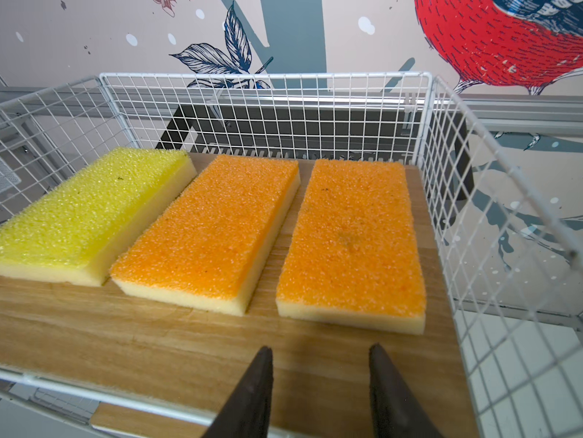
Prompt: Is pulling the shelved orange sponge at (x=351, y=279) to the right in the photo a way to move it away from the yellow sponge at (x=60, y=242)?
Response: yes

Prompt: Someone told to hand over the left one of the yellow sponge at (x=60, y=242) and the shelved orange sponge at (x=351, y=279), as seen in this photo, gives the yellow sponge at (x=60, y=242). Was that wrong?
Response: no

